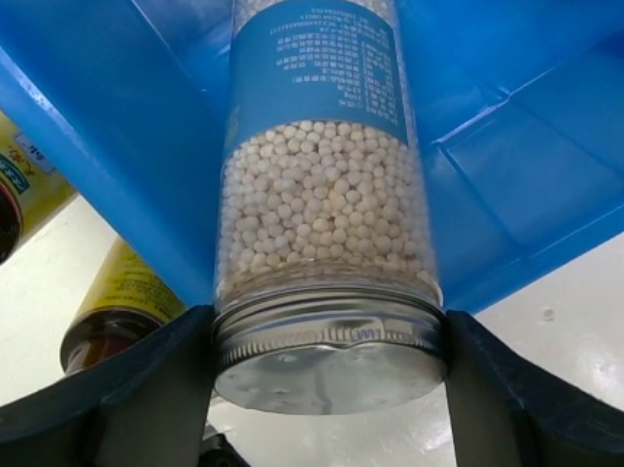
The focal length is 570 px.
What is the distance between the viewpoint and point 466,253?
177 mm

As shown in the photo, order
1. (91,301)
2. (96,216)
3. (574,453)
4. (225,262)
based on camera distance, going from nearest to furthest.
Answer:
(574,453), (225,262), (91,301), (96,216)

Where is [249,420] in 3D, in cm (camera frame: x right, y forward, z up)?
(-3.5, 32.3, -10.7)

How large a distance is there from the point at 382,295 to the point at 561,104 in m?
0.141

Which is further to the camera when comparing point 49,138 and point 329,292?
point 49,138

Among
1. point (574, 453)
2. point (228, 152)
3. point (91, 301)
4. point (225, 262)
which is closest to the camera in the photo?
point (574, 453)

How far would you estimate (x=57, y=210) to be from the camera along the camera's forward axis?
0.190m

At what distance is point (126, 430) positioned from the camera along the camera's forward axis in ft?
0.304

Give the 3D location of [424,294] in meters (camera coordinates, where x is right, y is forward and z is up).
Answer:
(0.026, 0.130, -0.014)

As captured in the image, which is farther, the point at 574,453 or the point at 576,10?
the point at 576,10

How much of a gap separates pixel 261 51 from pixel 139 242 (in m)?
0.065

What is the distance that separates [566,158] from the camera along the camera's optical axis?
18.7 cm

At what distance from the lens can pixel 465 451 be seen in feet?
0.380

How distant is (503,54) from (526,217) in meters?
0.099

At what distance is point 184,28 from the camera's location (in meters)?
0.235

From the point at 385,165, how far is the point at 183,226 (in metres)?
0.059

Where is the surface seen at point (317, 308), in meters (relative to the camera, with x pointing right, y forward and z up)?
(0.001, 0.119, -0.016)

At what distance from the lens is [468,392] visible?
0.112 meters

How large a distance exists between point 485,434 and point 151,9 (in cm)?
20.7

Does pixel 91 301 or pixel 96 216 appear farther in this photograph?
pixel 96 216

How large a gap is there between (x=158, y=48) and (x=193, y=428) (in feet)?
0.516

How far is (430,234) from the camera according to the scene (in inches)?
5.84

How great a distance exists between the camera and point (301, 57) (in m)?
0.159
